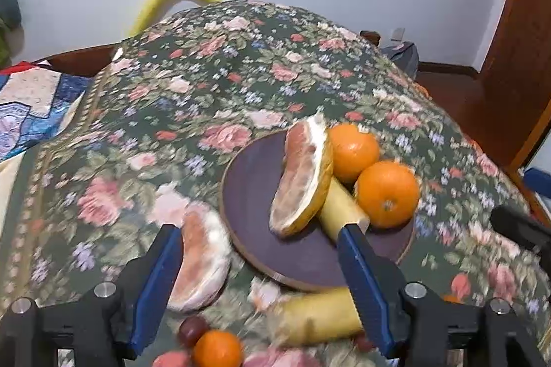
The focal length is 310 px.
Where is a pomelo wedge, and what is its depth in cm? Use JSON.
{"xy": [304, 175], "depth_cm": 26.1}
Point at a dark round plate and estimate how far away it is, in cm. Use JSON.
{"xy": [251, 180], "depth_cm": 30.7}
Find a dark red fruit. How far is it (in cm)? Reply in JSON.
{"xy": [194, 329], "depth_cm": 18.8}
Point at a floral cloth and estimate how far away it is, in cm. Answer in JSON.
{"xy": [211, 80], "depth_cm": 47.5}
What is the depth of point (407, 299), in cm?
7.0
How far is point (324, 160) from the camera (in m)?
0.256
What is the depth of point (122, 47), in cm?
73.6
